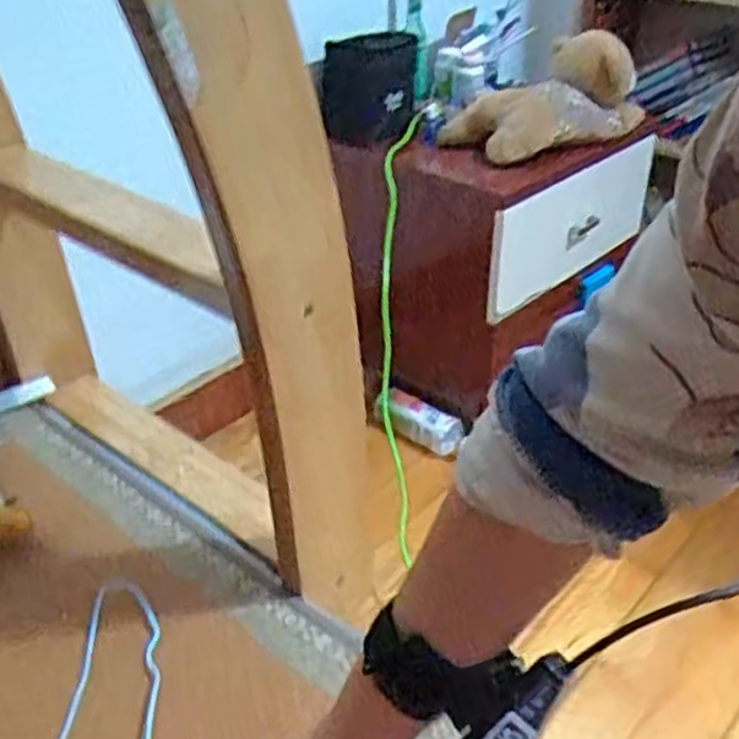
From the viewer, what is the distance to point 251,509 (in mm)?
837

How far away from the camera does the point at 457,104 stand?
1535 mm

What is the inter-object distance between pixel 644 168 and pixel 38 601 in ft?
4.174

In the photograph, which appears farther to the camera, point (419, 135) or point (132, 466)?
point (419, 135)

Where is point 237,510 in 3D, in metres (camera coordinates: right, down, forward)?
(-0.128, 0.136, 0.840)

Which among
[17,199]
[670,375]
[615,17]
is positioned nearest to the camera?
[670,375]

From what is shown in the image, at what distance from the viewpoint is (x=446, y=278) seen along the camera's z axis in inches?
56.83

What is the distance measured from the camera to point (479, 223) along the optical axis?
1393 millimetres

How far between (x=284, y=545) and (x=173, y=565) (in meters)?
0.103

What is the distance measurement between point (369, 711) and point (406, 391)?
1.125 metres

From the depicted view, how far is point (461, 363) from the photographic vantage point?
1588 mm

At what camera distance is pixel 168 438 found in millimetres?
940

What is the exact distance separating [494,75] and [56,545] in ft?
4.092

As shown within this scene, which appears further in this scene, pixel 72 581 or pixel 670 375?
pixel 72 581

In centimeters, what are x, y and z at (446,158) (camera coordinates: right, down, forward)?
(12.5, -34.0, 140.8)

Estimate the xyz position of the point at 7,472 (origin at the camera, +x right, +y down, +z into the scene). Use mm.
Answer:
(-360, 103, 864)

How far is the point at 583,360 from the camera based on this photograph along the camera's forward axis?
351mm

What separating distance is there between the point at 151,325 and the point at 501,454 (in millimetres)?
1078

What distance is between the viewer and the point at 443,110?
59.41 inches

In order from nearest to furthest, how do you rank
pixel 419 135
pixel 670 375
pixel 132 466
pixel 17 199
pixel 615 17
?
pixel 670 375
pixel 17 199
pixel 132 466
pixel 419 135
pixel 615 17

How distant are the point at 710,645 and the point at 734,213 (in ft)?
3.511

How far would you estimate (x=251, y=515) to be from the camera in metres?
0.831

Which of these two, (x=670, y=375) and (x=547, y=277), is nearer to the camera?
(x=670, y=375)
